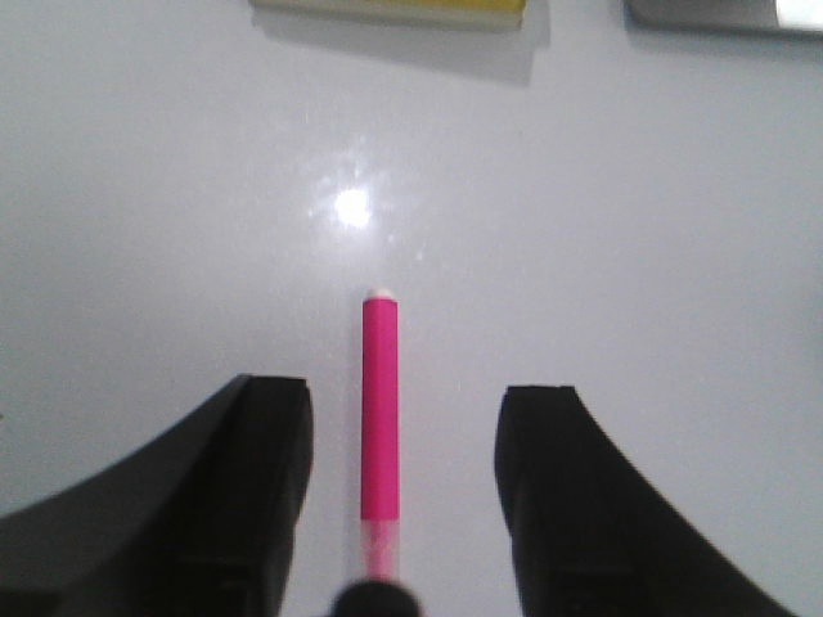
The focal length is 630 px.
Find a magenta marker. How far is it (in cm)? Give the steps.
Pixel: (381, 453)
Endpoints: (380, 289), (380, 577)
Span in the image = 577 − 289 = 288 px
Actual span ≈ 11.7 cm
Distance from the camera = focal length × actual span ÷ span in the image = 630 × 11.7 ÷ 288 = 25.6 cm
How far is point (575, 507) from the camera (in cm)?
8.2
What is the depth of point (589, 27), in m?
0.360
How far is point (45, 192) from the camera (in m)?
0.305
